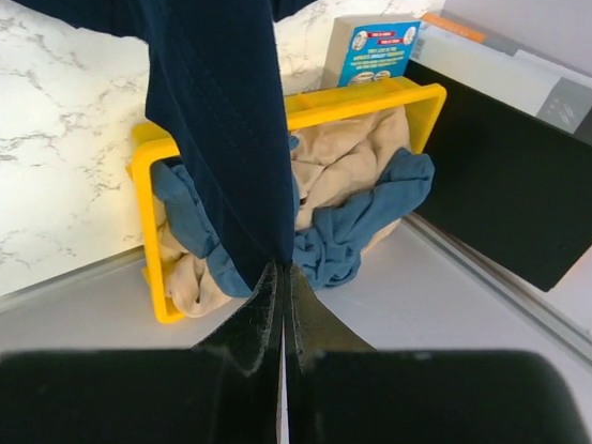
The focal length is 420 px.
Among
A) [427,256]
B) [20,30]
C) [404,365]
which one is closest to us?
[404,365]

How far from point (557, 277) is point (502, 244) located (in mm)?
74

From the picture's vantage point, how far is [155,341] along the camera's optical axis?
0.472 metres

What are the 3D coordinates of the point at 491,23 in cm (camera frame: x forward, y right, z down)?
(51.4, 24.3, -24.7)

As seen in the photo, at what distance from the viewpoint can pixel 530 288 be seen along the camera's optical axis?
0.584m

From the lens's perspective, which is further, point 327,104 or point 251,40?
point 327,104

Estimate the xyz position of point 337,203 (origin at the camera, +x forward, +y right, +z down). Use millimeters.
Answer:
(481, 48, -21)

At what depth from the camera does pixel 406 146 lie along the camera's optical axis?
50.3cm

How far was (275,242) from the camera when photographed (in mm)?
150

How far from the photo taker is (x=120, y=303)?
0.493m

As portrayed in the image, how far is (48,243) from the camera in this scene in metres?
0.391

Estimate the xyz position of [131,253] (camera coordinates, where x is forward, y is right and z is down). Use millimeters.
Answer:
(473, -188, 35)

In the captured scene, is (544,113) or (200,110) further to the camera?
(544,113)

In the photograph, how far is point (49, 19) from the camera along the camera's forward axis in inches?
11.09

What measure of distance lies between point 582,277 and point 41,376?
63.4 cm

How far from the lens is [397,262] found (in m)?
0.627

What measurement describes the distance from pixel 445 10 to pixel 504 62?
0.135m

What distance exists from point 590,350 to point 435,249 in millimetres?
232

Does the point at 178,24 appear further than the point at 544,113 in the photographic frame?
No

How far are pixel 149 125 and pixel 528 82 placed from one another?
1.318ft

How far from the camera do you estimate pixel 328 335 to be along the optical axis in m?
0.086

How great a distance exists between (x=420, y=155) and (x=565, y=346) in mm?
322

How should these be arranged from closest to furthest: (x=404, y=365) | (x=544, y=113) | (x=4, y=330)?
1. (x=404, y=365)
2. (x=4, y=330)
3. (x=544, y=113)
